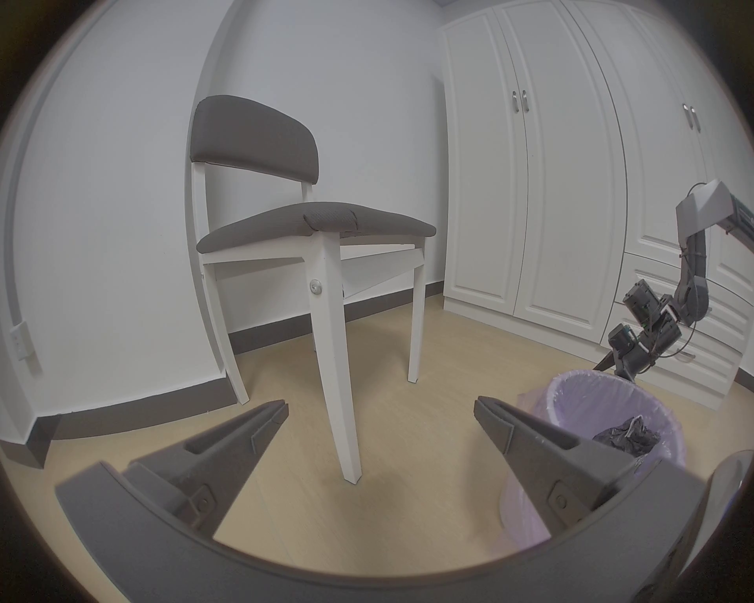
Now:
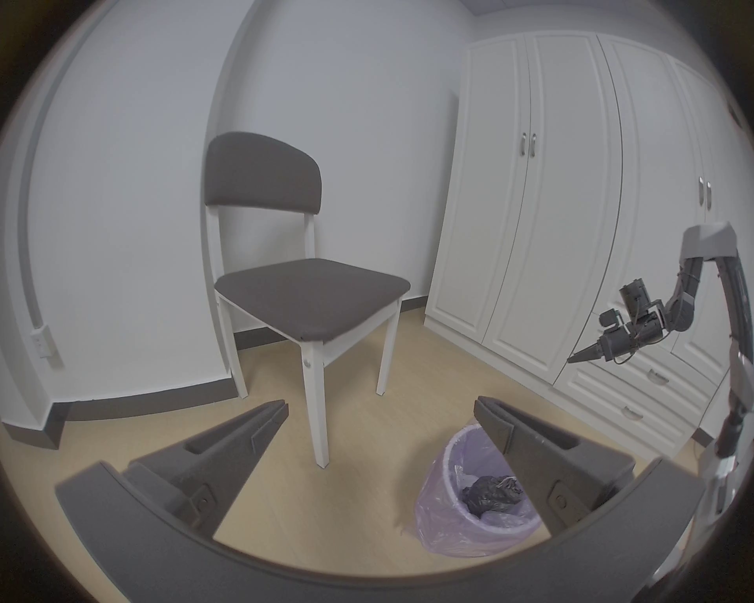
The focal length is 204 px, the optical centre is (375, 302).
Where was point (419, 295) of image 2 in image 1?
[434, 280]
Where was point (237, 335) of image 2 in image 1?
[233, 334]
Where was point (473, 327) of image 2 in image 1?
[500, 299]
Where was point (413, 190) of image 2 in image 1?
[411, 169]
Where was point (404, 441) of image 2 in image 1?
[456, 432]
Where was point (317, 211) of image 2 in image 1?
[315, 180]
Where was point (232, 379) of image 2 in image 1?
[228, 380]
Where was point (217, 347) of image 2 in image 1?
[205, 336]
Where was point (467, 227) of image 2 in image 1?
[474, 192]
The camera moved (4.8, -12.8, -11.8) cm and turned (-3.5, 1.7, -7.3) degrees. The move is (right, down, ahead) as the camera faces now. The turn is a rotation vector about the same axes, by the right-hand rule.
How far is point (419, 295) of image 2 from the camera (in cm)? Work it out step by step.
In image 1: (434, 280)
Lens distortion: small
With the camera's turn undone = (434, 280) rotated by (3.5, -1.7, 7.3) degrees = (431, 275)
Disparity in y = 275 − 295 = -20 px
Pixels from centre = 275 − 302 = -27 px
Depth = (focal length × move down − pixels from centre × move ahead) / disparity = (204 × (-12.8) − (-27) × (-11.8)) / (-20) = (-2611.2 − 318.6) / (-20) = -2929.8 / (-20) = 146.5 cm
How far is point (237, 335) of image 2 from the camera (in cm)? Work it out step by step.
In image 1: (233, 334)
Lens distortion: too large to triangulate
Estimated depth ≈ 78.1 cm
